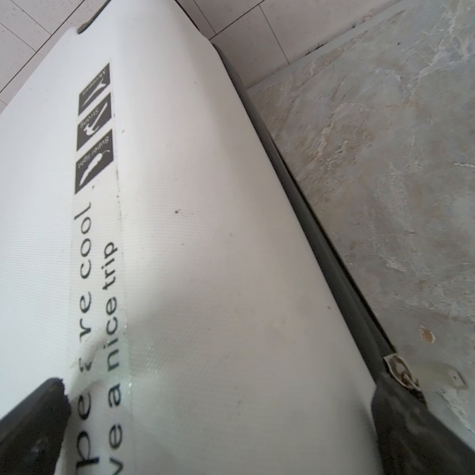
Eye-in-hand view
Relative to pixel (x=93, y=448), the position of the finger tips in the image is higher.
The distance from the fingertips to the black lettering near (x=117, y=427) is 26 mm.
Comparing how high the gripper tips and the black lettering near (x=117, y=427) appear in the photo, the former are higher.
